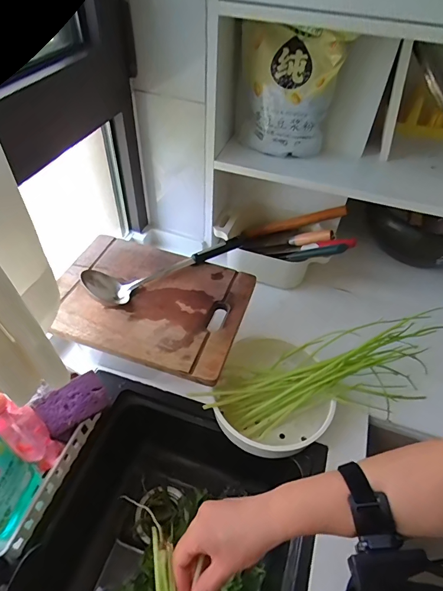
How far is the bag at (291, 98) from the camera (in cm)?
71.7
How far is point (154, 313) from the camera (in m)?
0.689
